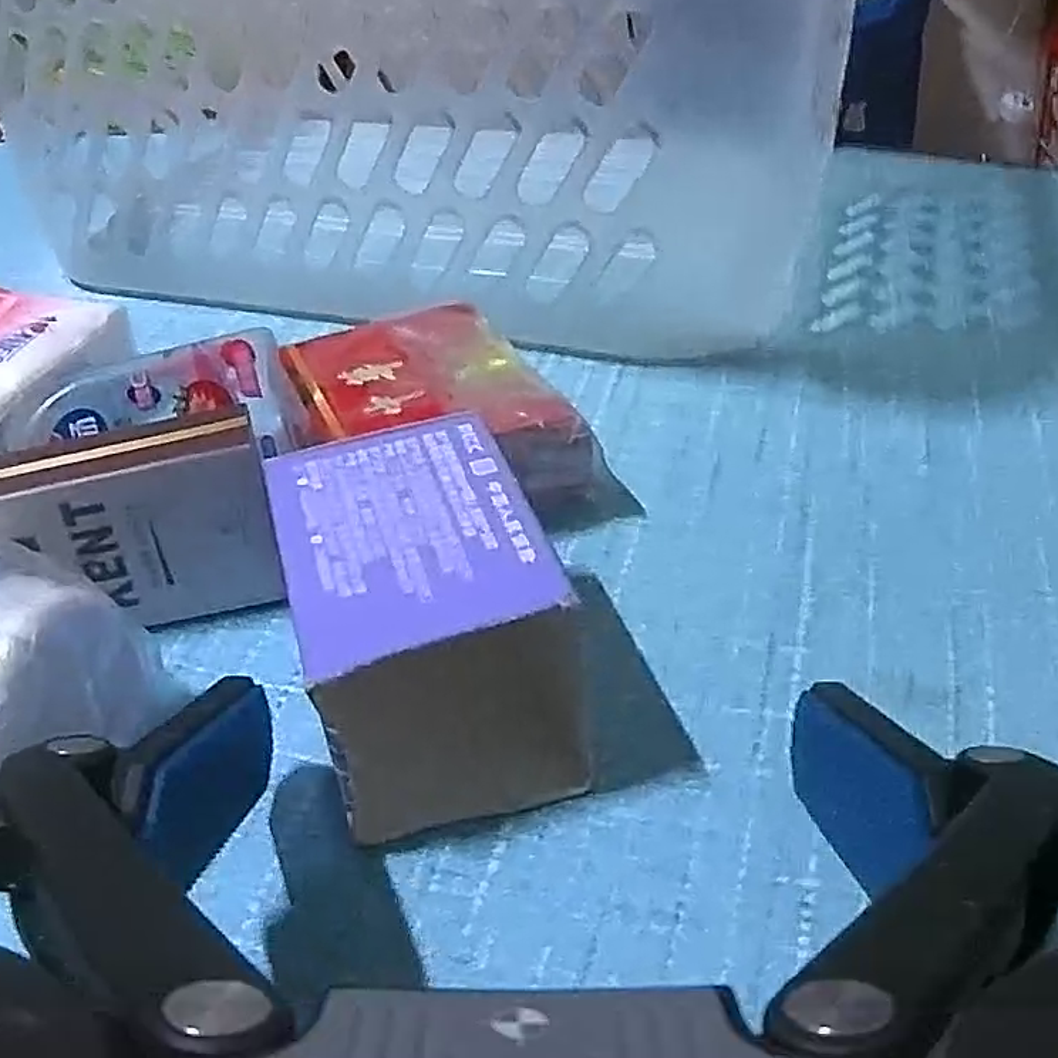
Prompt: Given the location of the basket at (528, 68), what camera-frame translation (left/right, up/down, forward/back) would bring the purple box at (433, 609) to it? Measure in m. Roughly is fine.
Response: right 0.01 meters, then up 0.10 meters, then forward 0.07 meters

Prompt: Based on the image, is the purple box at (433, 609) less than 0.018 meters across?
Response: no

